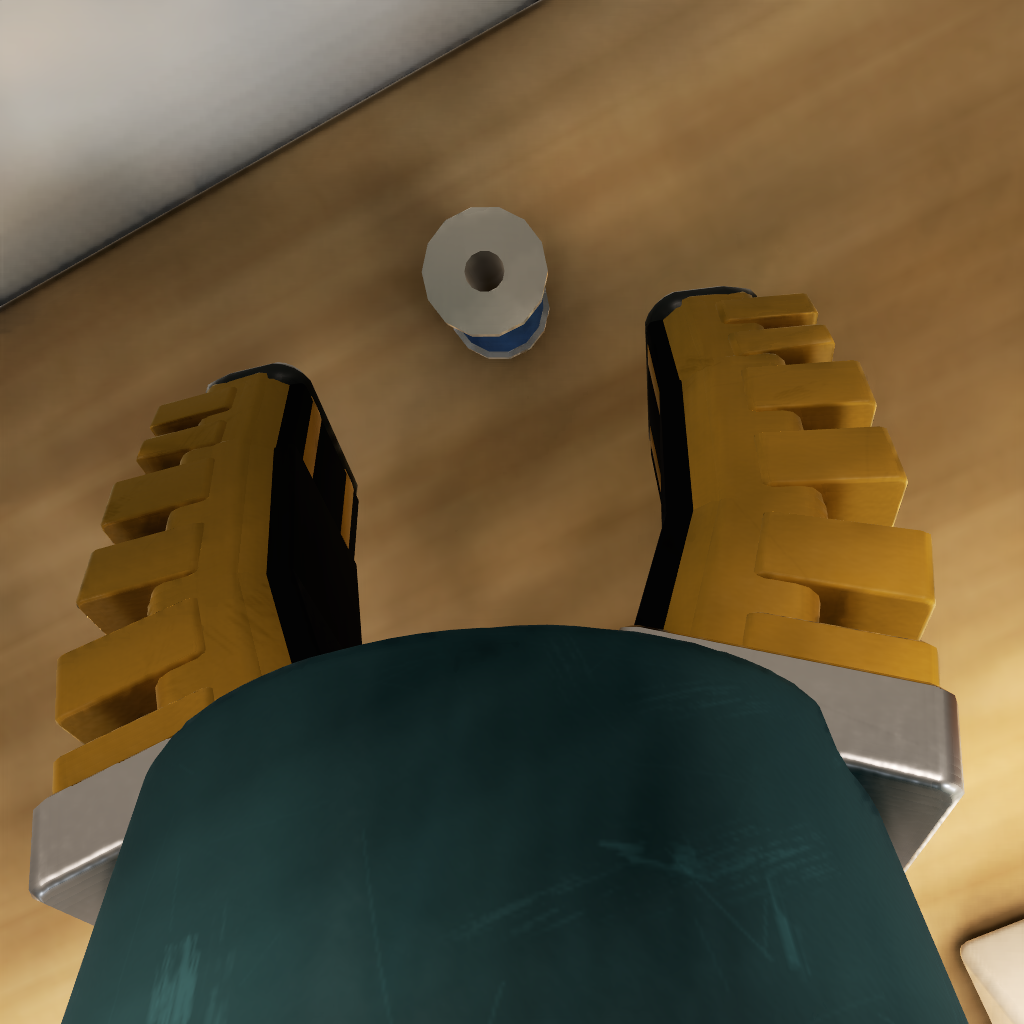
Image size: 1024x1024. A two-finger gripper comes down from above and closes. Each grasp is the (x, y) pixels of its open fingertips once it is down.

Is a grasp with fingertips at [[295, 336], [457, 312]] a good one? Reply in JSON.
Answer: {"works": false, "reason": "finger_hits_object"}

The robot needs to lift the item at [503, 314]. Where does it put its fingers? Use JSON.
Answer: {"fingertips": [[410, 338], [585, 263]]}

